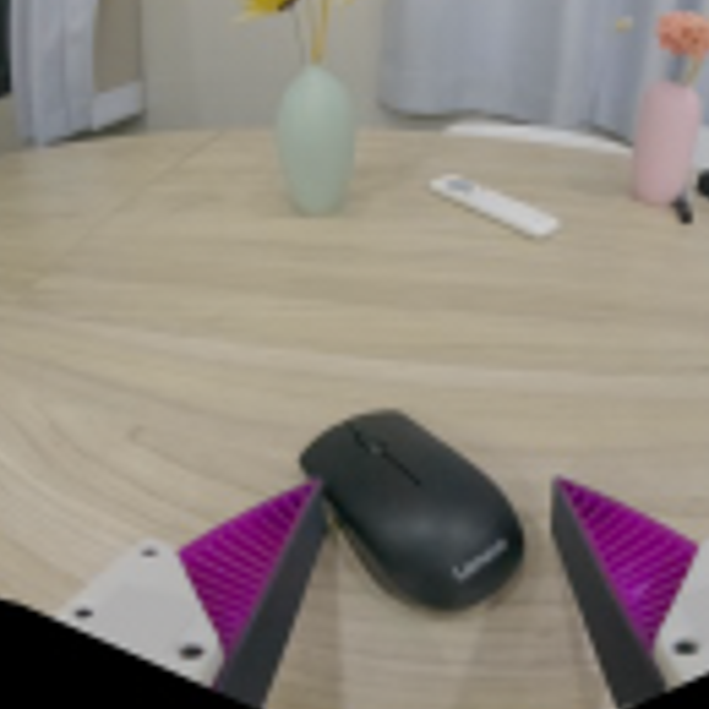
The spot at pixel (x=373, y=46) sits 0.915 m from the camera.
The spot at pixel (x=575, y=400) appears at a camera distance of 0.246 m.
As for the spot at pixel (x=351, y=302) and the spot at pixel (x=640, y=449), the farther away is the spot at pixel (x=351, y=302).
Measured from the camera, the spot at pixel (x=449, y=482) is 0.179 m away.
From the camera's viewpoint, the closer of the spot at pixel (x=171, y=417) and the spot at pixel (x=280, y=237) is the spot at pixel (x=171, y=417).
